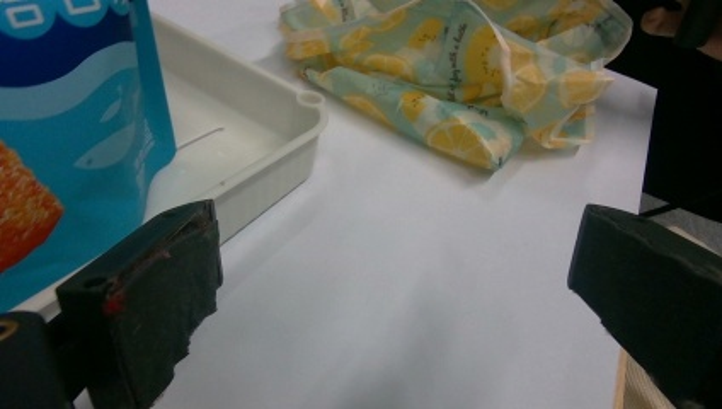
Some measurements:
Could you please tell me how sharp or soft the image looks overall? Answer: Slightly soft and grainy
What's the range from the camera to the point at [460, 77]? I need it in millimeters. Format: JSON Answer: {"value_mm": 266}
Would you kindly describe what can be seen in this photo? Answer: Two dark, worn gripper jaws reach in from the left and right over a white surface. On the left, a blue package with a picture of orange-brown food stands by a shallow off-white tray. A crumpled, lemon-patterned item in yellow and pale green lies near the top.
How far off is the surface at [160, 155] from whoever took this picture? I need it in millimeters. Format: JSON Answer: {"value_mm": 198}
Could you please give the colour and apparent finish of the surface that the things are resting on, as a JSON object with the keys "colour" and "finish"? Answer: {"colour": "white", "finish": "smooth"}
